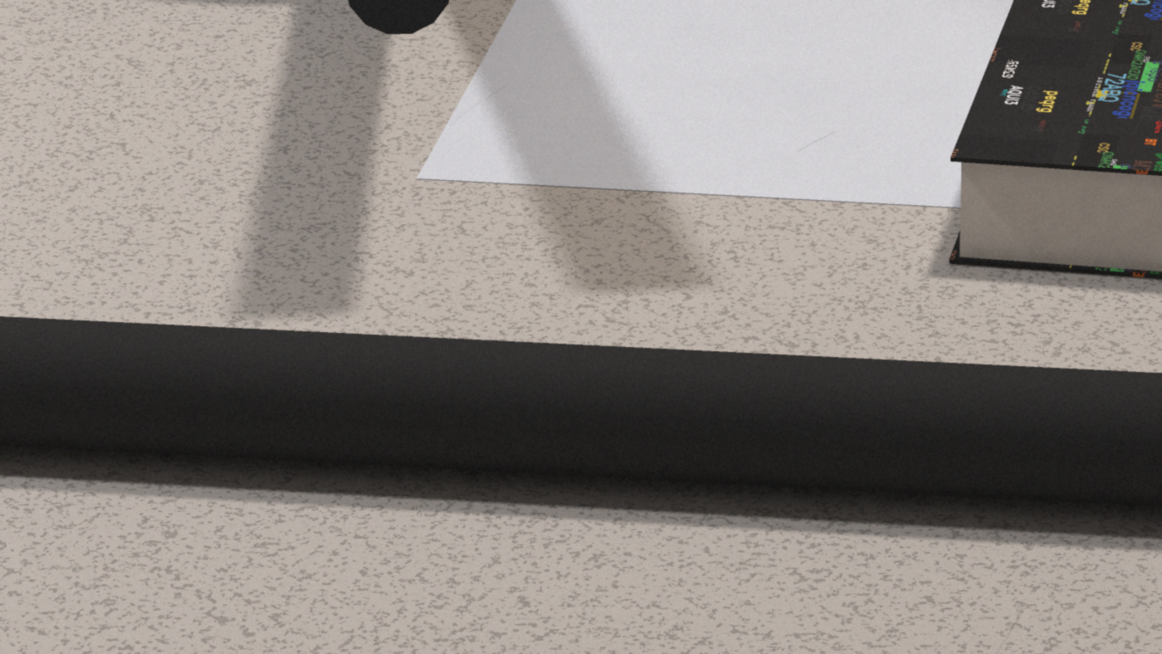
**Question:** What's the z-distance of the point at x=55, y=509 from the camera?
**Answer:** The distance from the camera to the point at x=55, y=509 is 83.8 cm.

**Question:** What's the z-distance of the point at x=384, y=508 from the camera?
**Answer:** The distance from the camera to the point at x=384, y=508 is 83.5 cm.

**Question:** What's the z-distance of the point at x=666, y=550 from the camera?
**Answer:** The distance from the camera to the point at x=666, y=550 is 81.8 cm.

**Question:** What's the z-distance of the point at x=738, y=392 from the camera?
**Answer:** The distance from the camera to the point at x=738, y=392 is 82.5 cm.

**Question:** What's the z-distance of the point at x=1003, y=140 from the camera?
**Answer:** The distance from the camera to the point at x=1003, y=140 is 92.8 cm.

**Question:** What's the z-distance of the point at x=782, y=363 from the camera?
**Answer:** The distance from the camera to the point at x=782, y=363 is 82.9 cm.

